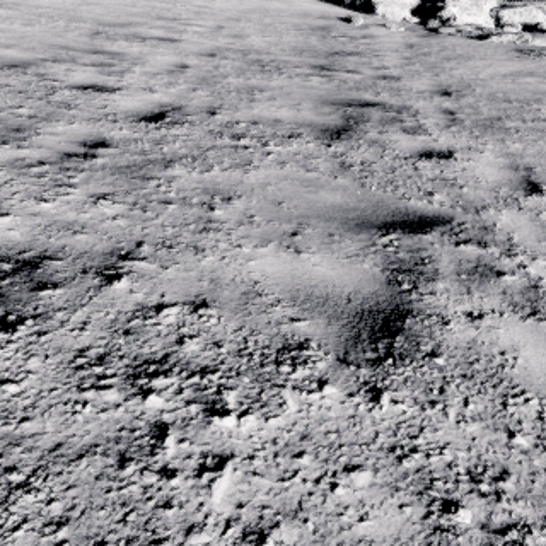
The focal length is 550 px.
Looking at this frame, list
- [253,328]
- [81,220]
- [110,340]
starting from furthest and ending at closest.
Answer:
1. [81,220]
2. [253,328]
3. [110,340]

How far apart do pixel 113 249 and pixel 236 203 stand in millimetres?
1318

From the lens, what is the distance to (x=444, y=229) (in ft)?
15.3

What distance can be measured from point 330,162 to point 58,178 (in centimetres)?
292

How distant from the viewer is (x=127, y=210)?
12.1 feet

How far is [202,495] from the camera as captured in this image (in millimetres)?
1864

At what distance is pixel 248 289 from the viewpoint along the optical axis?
3.12 m

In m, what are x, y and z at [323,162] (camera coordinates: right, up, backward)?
(0.48, 1.14, -5.73)

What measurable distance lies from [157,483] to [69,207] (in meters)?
2.26

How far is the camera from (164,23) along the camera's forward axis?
11210mm

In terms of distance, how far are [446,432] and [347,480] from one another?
0.61 metres

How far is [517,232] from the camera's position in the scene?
497 cm

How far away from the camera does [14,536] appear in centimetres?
153

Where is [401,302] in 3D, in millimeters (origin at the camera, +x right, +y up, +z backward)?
(732, -168, -3425)

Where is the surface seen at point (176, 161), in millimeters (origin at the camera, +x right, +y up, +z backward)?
(-896, 1027, -4869)

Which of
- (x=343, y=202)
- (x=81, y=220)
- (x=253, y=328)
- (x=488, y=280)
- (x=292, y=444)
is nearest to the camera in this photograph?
(x=292, y=444)

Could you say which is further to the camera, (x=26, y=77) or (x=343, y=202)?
(x=26, y=77)

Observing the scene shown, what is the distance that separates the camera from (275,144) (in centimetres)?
598

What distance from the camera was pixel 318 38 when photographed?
41.8 feet

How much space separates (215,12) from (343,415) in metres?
13.0

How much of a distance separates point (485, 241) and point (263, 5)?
13035mm

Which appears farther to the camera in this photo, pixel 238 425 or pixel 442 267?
pixel 442 267

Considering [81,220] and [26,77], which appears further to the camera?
[26,77]
